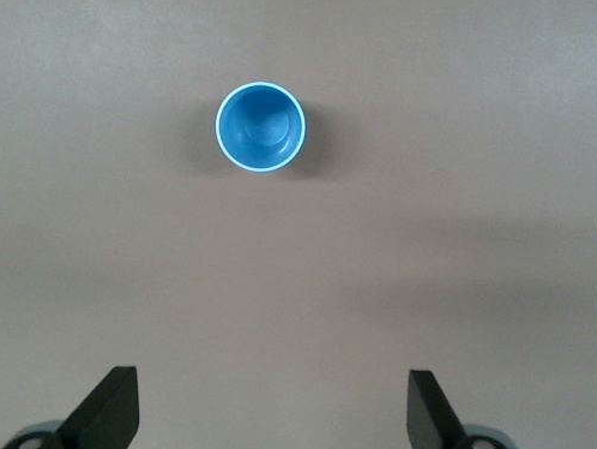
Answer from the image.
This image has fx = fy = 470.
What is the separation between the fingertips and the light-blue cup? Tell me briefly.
38.3 cm away.

